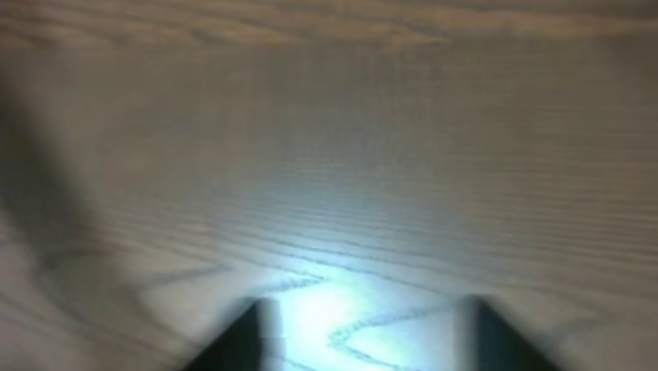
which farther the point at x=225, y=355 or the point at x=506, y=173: point at x=506, y=173
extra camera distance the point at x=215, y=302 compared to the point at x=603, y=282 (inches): 4.0
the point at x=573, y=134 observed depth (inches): 10.7
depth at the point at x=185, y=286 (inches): 15.0
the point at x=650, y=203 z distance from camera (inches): 10.2
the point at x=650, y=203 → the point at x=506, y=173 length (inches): 3.5
